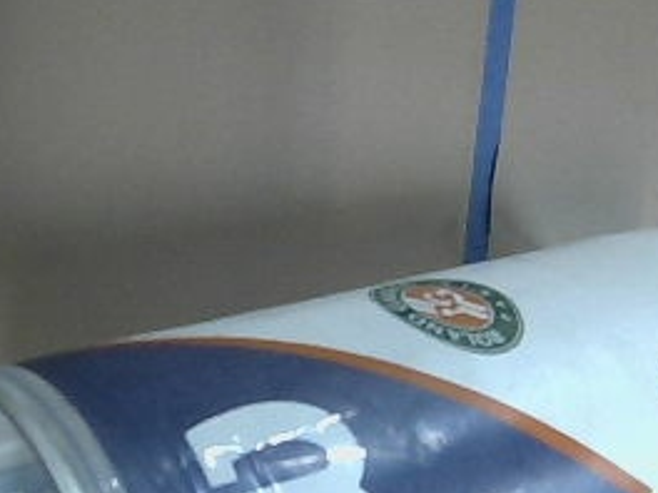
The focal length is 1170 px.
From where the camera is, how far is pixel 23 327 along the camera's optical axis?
0.221 m

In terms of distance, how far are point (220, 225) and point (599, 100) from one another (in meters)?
0.140

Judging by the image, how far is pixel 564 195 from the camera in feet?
1.110

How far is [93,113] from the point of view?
0.743ft

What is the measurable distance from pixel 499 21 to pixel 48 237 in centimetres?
14.2

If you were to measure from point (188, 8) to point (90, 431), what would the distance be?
0.350 feet

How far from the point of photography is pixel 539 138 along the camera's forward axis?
32.6cm

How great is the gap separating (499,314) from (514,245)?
0.095m

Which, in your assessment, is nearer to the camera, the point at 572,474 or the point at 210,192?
the point at 572,474

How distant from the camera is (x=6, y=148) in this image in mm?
214

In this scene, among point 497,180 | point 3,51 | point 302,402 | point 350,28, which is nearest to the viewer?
point 302,402

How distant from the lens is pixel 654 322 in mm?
255

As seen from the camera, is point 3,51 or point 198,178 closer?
point 3,51

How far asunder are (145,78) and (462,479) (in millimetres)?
100

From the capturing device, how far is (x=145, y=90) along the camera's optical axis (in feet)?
0.770

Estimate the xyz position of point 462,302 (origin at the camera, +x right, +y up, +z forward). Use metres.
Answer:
(0.026, -0.011, 0.232)

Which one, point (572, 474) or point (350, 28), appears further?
point (350, 28)

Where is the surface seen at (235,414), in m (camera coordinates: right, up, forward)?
(-0.014, -0.026, 0.179)

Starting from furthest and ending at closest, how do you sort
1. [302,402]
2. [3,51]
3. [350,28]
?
1. [350,28]
2. [3,51]
3. [302,402]

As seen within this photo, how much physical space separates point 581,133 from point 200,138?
0.446ft

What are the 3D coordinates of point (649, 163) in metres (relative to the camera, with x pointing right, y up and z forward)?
(0.096, 0.025, 0.366)

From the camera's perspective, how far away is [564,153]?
0.336m

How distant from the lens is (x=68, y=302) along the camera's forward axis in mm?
228
